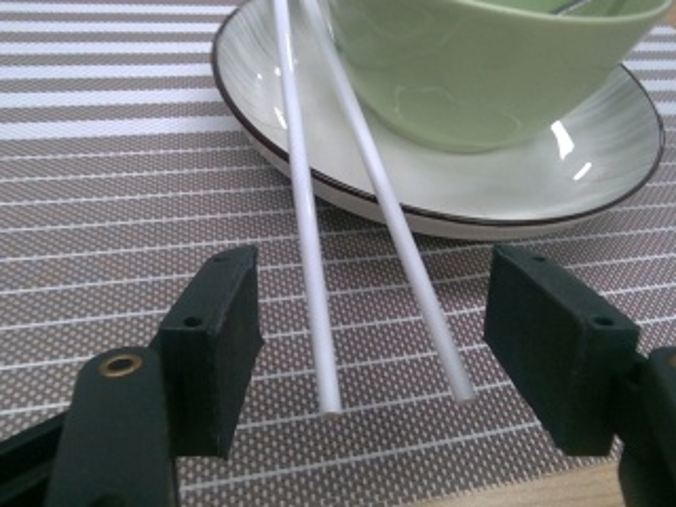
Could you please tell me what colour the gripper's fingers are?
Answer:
The gripper's fingers are black.
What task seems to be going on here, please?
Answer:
Possibly picking up the thin white sticks
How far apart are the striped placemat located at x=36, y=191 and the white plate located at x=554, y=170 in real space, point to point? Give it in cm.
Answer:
The striped placemat located at x=36, y=191 and the white plate located at x=554, y=170 are 20.0 centimeters apart.
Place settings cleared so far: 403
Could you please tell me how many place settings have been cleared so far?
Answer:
403 place settings
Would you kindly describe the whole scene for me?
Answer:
A green bowl sits on a pale plate with a dark rim, and two thin white sticks rest on the plate's edge. Everything is on a woven, striped placemat, with a bit of wooden surface showing at the edge. The two black fingers of a gripper are open on either side of the sticks' near ends.
